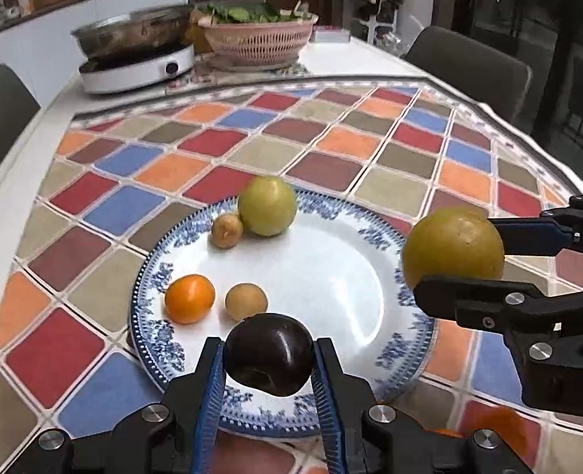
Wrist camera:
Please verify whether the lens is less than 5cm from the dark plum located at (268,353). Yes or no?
No
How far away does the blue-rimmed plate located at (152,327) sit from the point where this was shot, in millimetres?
213mm
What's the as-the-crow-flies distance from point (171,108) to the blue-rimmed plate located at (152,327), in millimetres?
416mm
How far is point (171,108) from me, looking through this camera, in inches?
20.3in
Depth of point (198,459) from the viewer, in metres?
0.065m
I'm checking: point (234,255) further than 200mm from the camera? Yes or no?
Yes
